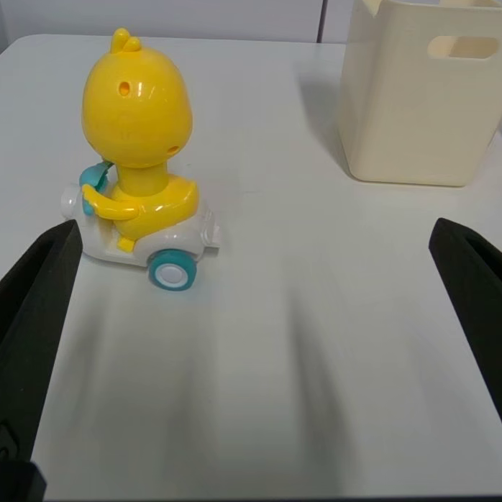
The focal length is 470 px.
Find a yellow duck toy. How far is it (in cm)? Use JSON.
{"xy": [135, 96], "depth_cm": 19.9}
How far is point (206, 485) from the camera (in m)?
0.178
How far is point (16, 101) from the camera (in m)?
0.430
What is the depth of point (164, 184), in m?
0.241
